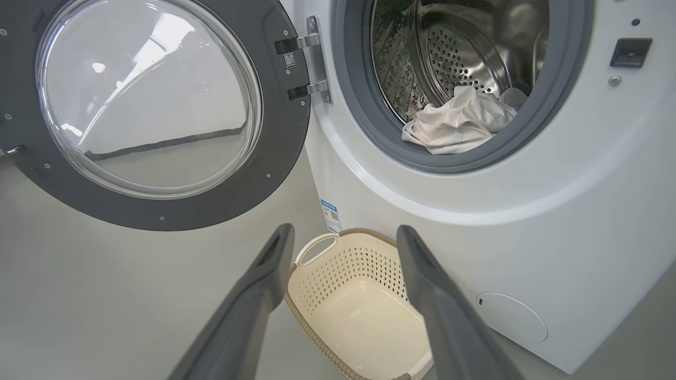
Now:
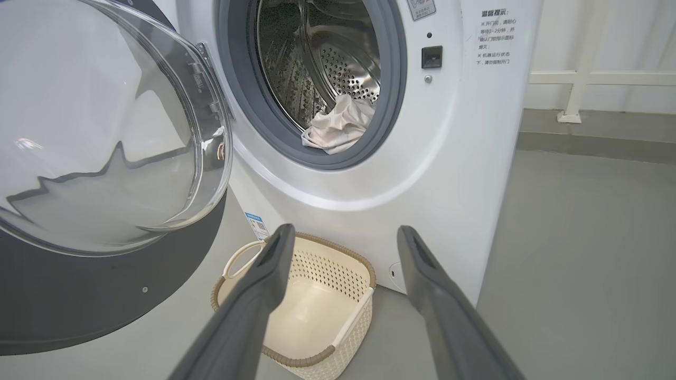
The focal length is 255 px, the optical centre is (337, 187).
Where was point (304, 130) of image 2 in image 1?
[405, 122]
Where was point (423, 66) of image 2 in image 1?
[613, 63]
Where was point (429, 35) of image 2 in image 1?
[635, 22]
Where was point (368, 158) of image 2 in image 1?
[490, 167]
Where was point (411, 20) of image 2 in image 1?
[611, 1]
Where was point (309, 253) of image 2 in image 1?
[380, 255]
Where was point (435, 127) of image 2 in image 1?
[607, 144]
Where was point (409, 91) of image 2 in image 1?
[579, 92]
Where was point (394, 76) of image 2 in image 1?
[563, 72]
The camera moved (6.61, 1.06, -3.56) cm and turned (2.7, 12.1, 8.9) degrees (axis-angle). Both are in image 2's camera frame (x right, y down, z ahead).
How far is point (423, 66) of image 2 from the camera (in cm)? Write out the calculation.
Same point in image 1: (613, 63)
Lens distortion: too large to triangulate
Depth by eye: about 27.1 cm
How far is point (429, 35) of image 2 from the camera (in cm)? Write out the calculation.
Same point in image 1: (635, 22)
Lens distortion: too large to triangulate
Depth by eye: about 25.4 cm
